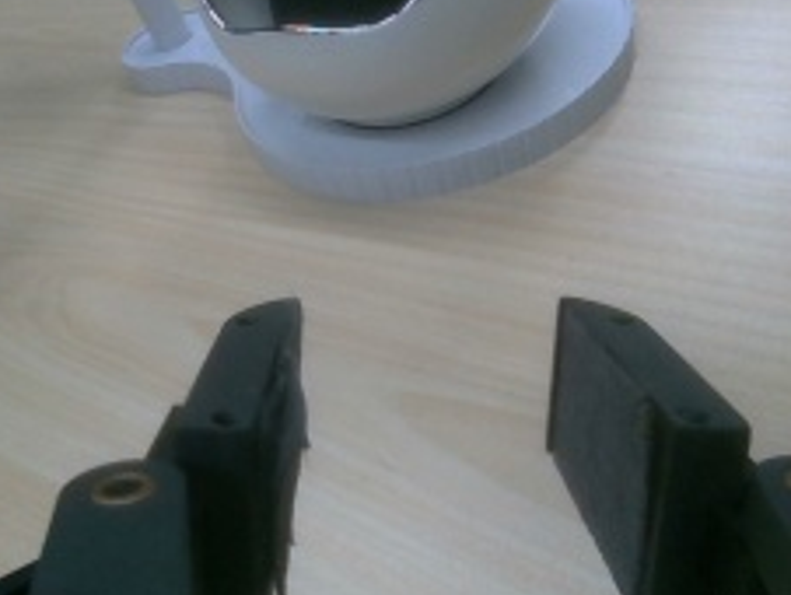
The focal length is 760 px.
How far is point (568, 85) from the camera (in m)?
0.270
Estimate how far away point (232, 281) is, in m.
0.273
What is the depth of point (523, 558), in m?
0.179
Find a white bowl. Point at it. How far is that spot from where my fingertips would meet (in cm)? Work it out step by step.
Where the fingertips would meet: pixel (419, 352), depth ≈ 11.2 cm
White bowl: pixel (379, 68), depth ≈ 23.5 cm
Ahead = object depth - fingertip depth = 23.5 - 11.2 = 12.3 cm
Right of the fingertips ≈ -0.2 cm
Down from the fingertips ≈ -8.1 cm
Distance = sqrt(ahead^2 + right^2 + down^2) = sqrt(12.3^2 + (-0.2)^2 + (-8.1)^2) = 14.7 cm
